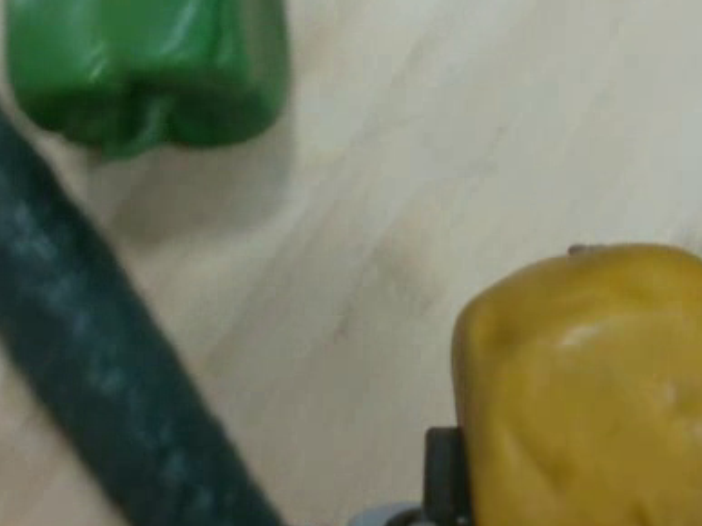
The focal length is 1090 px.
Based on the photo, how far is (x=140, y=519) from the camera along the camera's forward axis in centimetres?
29.4

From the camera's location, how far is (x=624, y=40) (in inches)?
12.87

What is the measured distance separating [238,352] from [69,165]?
7.9 centimetres

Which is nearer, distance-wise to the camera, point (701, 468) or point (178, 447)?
point (701, 468)

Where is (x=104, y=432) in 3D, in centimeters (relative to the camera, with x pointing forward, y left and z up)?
(29.7, 6.5, -4.5)

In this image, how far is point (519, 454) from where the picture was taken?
5.90 inches

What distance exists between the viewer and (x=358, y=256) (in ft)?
1.077

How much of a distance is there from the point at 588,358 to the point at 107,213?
219 millimetres

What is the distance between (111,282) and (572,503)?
19.7 centimetres

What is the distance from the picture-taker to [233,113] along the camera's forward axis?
1.027 feet

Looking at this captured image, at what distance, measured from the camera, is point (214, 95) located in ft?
0.981

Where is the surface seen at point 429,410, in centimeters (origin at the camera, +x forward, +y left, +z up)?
(31.7, -2.3, -4.3)

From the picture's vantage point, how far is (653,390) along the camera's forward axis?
0.496 ft

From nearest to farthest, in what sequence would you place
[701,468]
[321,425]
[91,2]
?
[701,468]
[91,2]
[321,425]

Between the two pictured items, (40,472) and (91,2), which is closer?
(91,2)

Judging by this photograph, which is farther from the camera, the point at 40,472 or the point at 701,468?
the point at 40,472

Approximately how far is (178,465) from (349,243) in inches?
3.26

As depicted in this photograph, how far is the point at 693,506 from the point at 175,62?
186 mm

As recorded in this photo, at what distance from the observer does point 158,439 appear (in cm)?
29.5

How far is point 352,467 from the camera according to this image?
317 mm

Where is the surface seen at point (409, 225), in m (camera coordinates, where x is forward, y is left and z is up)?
(0.328, -0.017, 0.011)

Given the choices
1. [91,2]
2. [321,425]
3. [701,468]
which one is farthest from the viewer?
[321,425]

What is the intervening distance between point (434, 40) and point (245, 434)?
0.433 feet
